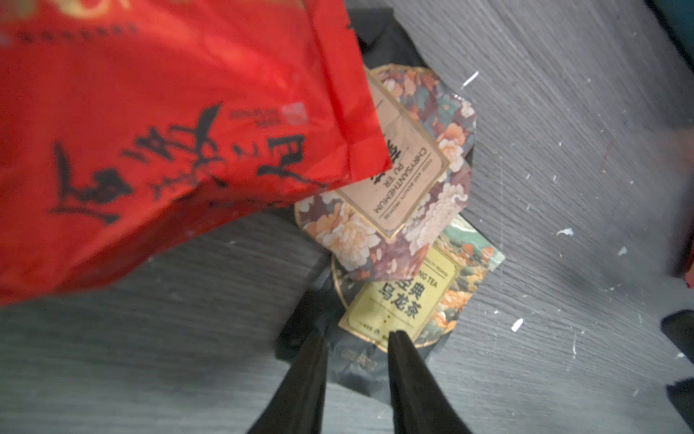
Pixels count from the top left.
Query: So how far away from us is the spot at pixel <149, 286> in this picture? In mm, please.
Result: Estimated at 76 mm.
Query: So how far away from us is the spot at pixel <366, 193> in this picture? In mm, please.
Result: Estimated at 85 mm.
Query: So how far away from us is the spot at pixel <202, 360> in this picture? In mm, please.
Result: Estimated at 87 mm.
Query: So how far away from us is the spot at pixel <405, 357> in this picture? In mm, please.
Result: Estimated at 79 mm.
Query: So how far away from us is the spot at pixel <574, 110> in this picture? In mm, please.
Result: Estimated at 126 mm.
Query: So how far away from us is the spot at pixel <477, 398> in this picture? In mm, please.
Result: Estimated at 150 mm.
